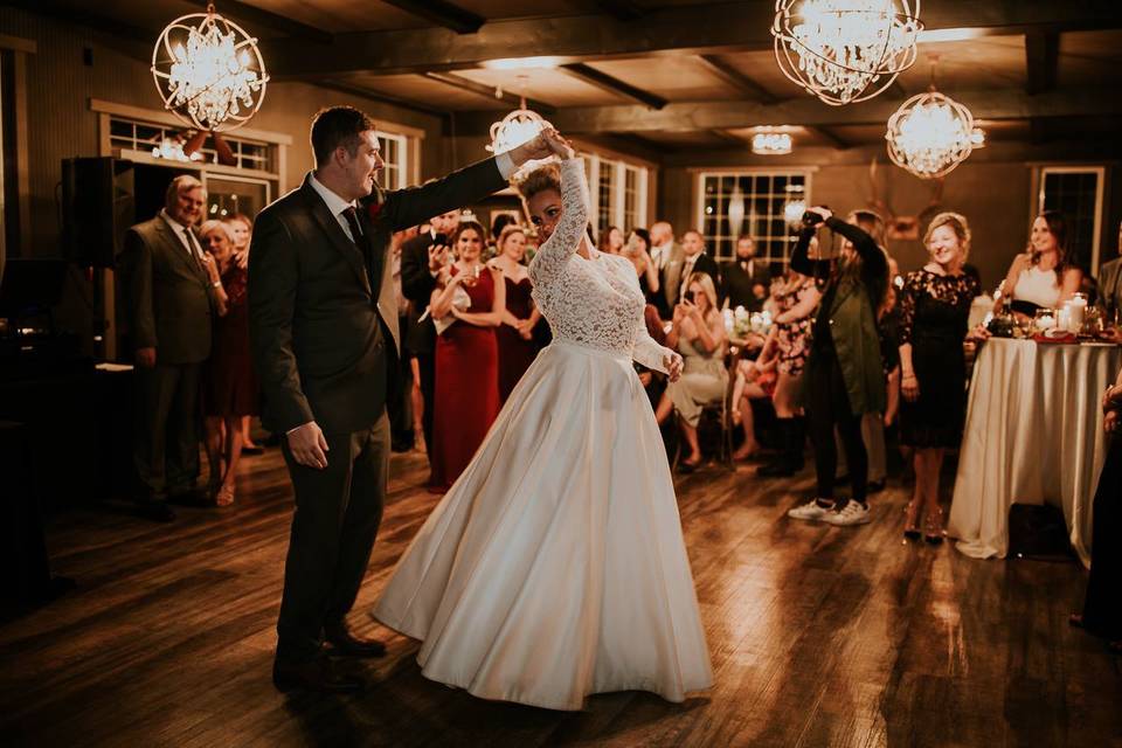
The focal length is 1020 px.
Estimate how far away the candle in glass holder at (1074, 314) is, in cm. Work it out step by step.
Opposite edges: (1080, 293), (1075, 335)
Physical size ≈ 19.4 cm
Apparent size = √((1080 - 1075)² + (335 - 293)²) = 42 px
Distance = focal length · physical size / apparent size = 1020 · 19.4 / 42 = 471.1 cm
